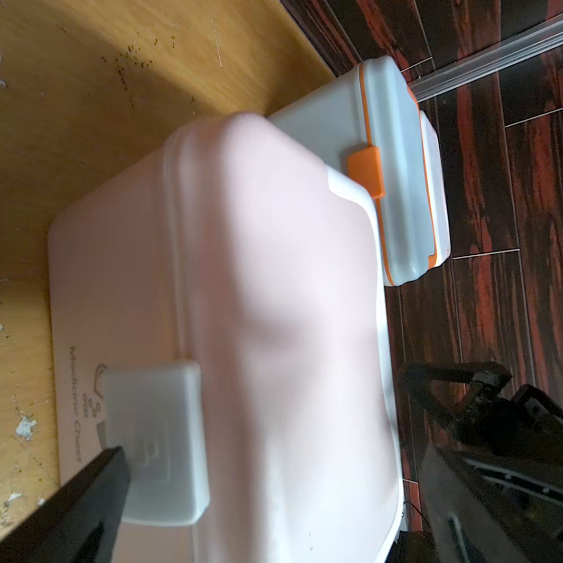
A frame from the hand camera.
The planar move that aligns the end effector with the square white clasp seen at (156,438) is 36 mm left and 2 mm up.
Depth-wise, along the approach, the square white clasp seen at (156,438) lies in front of the fingers by 6 mm.
